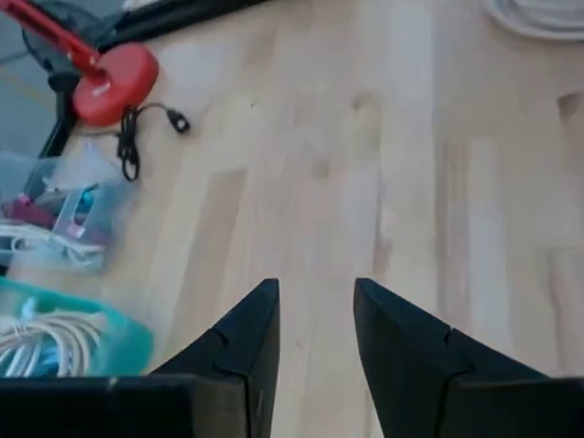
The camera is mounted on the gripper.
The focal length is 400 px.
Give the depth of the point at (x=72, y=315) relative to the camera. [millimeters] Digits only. 347
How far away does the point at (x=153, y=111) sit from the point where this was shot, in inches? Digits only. 21.8
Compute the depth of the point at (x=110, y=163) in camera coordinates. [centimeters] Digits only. 47.1
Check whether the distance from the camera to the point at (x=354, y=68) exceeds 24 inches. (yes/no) No.
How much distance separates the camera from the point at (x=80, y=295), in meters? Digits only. 0.436
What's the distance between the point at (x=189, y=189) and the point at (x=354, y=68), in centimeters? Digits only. 22.7
